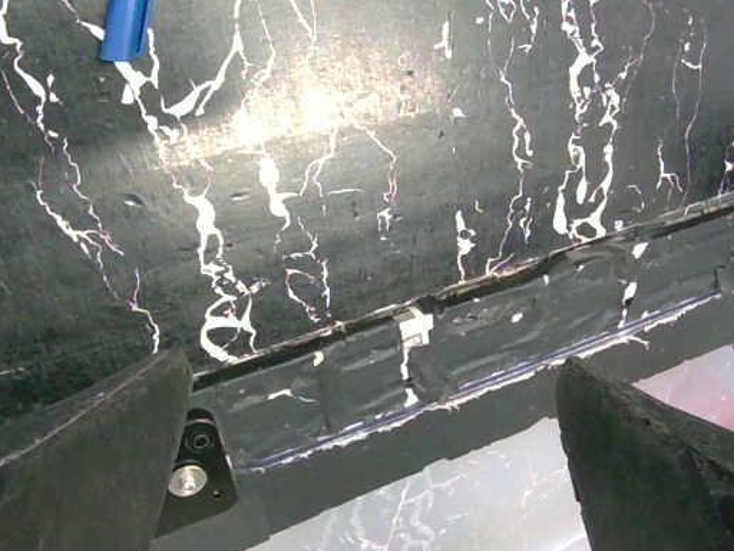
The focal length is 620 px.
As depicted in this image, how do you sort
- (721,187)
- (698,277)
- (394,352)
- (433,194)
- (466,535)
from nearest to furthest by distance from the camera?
(433,194)
(394,352)
(721,187)
(698,277)
(466,535)

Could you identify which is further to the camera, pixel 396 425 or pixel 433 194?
pixel 396 425

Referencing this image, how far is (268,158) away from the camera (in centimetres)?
27.7

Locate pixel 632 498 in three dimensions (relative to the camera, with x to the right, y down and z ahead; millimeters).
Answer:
(44, 37, 100)

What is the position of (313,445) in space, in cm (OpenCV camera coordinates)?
(-3.1, 10.0, 36.3)

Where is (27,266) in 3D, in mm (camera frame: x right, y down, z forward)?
(-140, -4, 257)

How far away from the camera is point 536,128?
1.067 feet

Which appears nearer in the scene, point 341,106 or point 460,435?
point 341,106

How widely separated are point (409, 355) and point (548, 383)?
0.377 ft

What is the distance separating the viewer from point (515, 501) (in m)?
0.468

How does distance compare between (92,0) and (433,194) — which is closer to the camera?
(92,0)

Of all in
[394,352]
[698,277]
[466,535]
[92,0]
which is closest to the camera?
[92,0]

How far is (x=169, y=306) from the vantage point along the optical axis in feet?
0.950

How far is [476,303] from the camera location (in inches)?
14.42

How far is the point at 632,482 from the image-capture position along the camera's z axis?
100mm

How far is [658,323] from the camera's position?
0.436m

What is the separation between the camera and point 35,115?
235 mm

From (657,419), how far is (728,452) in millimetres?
14

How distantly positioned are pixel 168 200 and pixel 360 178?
8.9cm

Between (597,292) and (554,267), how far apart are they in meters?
0.046

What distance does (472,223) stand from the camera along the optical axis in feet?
1.101

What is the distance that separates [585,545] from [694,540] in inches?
20.79

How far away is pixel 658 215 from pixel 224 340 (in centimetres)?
27.8
